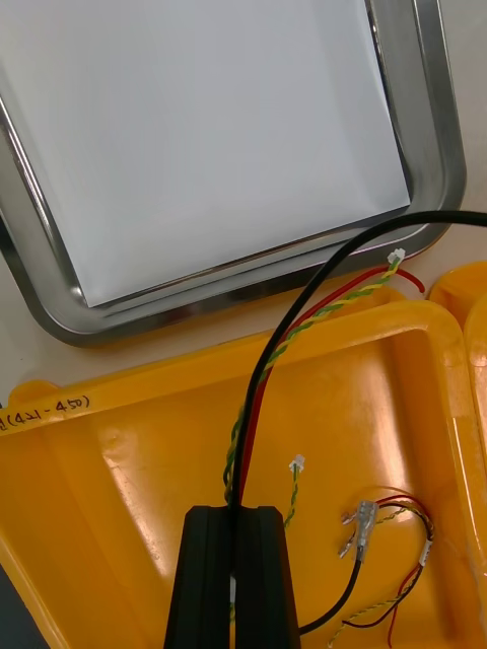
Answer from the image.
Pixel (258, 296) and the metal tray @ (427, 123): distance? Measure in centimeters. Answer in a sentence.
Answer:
A straight line from pixel (258, 296) to the metal tray @ (427, 123) would be 12.3 cm long.
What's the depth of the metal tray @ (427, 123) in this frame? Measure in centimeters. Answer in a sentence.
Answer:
The distance from the camera to the metal tray @ (427, 123) is 19.9 cm.
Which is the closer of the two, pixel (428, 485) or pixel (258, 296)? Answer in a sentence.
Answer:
For pixel (428, 485) versus pixel (258, 296), closer to the camera is pixel (258, 296).
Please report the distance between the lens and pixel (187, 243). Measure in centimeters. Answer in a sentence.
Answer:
The distance between the lens and pixel (187, 243) is 25.1 cm.
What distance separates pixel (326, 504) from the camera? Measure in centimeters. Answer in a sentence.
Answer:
From the viewpoint of this photo, pixel (326, 504) is 30.3 cm away.
